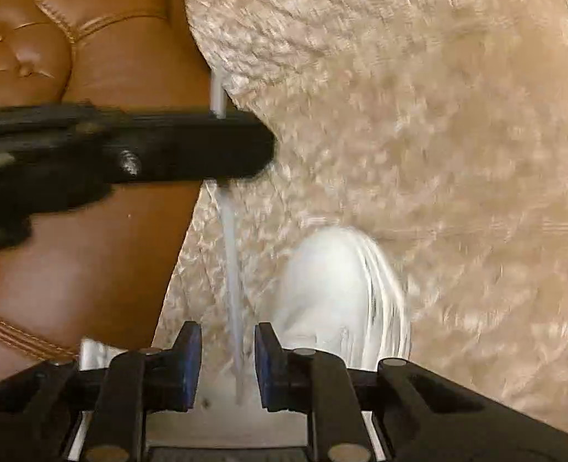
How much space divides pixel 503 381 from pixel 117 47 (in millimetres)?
682

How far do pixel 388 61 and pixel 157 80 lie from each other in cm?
36.2

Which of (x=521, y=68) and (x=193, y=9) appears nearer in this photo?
(x=521, y=68)

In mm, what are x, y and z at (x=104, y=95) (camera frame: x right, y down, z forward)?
(-272, -215, 574)

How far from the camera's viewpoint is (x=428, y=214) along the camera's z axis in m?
0.315

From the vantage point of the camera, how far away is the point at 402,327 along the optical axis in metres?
0.278

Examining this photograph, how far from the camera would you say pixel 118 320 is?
494 millimetres

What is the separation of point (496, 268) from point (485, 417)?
224mm

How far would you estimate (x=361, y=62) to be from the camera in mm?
477

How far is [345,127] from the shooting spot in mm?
438

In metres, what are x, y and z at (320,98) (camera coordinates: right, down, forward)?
(0.048, -0.164, 0.495)

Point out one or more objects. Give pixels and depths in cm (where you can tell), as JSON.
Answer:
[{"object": "lace", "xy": [232, 254]}, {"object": "white boot", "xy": [342, 293], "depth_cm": 27.1}, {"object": "brown leather sofa", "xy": [94, 83], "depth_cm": 57.4}]

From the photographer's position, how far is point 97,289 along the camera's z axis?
0.492m

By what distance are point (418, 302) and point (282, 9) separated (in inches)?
17.44

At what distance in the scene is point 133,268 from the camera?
518 mm

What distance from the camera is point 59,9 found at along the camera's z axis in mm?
572

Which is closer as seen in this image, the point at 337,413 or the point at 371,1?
the point at 337,413

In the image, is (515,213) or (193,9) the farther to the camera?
(193,9)
